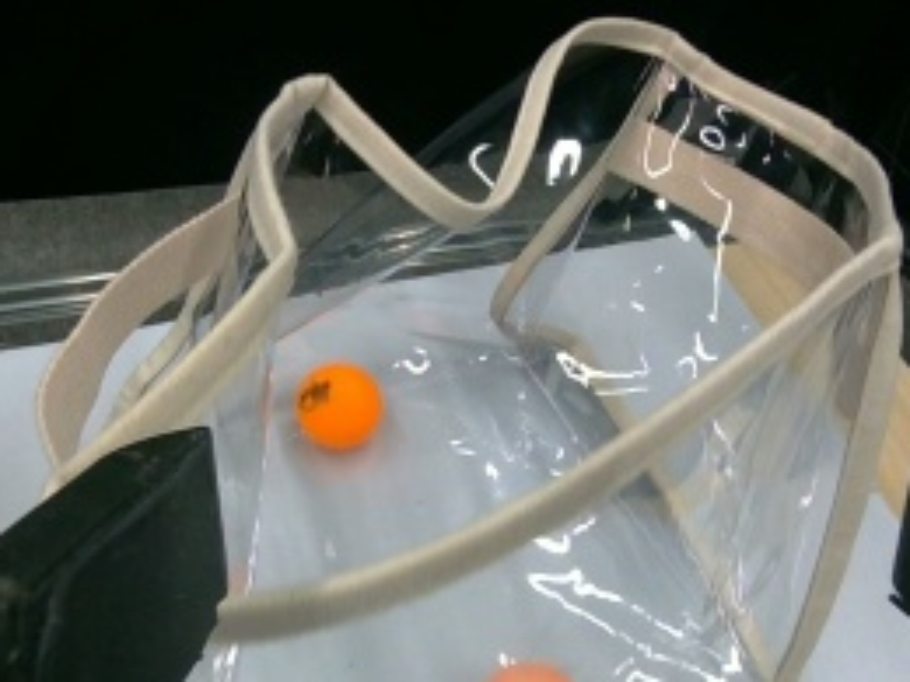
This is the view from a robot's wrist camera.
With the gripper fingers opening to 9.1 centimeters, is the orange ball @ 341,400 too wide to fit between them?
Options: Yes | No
No
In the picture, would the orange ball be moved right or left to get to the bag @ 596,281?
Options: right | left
right
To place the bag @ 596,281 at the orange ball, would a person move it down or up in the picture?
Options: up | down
down
